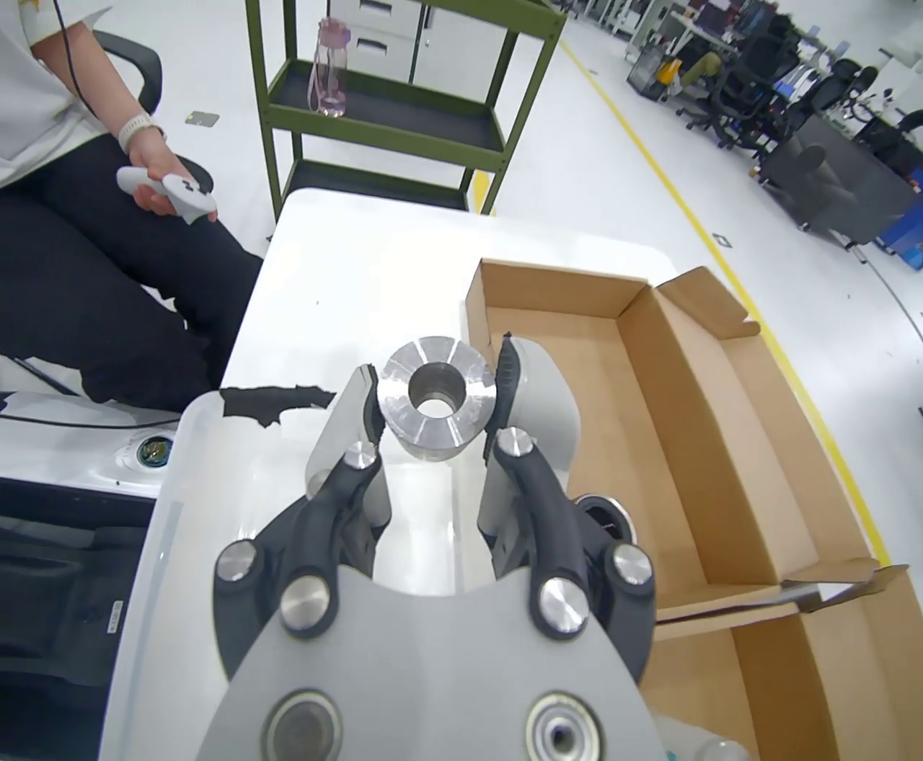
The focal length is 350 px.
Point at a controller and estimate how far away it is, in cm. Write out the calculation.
Pixel: (190, 202)
Edge pixels: (122, 167), (211, 211)
Span in pixels = sqrt((211 - 122)**2 + (211 - 167)**2) = 99 px
Real span ~ 12.7 cm
Depth = focal length * real span / span in pixels = 350 * 12.7 / 99 = 44.9 cm
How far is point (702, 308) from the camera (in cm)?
43.2
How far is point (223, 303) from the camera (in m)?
0.55
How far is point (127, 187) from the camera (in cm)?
44.8
